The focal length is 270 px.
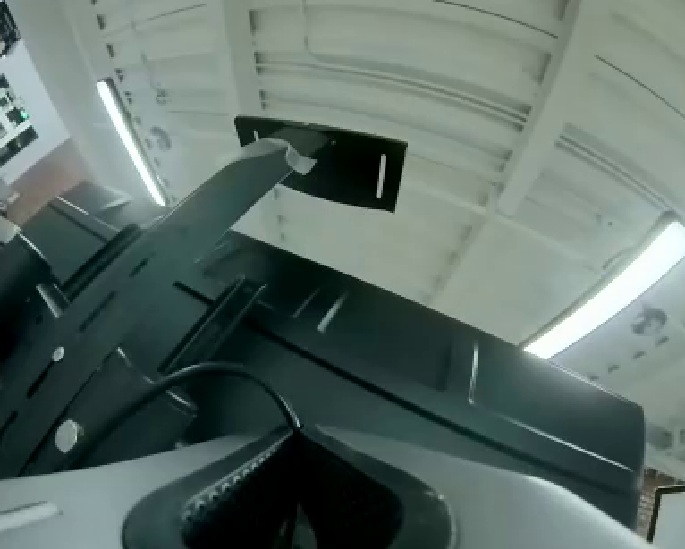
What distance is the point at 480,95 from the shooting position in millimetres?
1048

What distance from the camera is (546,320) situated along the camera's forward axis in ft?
5.233

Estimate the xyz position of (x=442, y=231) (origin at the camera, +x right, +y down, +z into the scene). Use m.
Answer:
(0.622, -0.268, 1.668)

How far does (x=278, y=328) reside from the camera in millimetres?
253

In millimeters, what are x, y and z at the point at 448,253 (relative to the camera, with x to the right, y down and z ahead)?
(694, -145, 1766)

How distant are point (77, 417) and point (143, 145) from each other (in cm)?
238.2

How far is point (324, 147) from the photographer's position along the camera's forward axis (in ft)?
1.020

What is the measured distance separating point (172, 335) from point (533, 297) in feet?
6.147

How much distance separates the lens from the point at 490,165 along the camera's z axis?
4.130 ft

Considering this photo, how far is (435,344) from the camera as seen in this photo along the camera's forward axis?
27.0 cm

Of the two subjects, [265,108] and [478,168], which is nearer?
[478,168]

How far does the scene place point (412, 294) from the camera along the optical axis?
86.96 inches

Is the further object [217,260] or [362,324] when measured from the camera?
[217,260]

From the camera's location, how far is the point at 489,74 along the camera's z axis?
3.173 ft

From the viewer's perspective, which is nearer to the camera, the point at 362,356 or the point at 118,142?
the point at 362,356

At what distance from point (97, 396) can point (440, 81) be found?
1.470 meters

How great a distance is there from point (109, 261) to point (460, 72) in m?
1.391

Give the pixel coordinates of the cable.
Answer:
[201,369]
